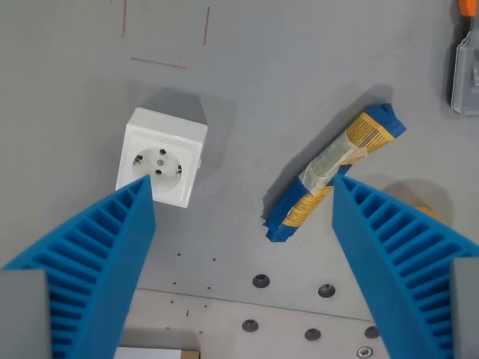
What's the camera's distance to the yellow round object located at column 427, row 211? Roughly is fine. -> 430 millimeters, roughly.
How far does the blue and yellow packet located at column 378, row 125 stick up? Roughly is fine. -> It stands 38 millimeters high.
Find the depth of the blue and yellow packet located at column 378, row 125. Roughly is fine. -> It's roughly 365 millimeters from the lens.
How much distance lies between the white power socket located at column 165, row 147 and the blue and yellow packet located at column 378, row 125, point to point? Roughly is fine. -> About 170 millimeters, straight-line.
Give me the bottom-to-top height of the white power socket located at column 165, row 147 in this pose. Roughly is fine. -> I'd say 51 millimeters.
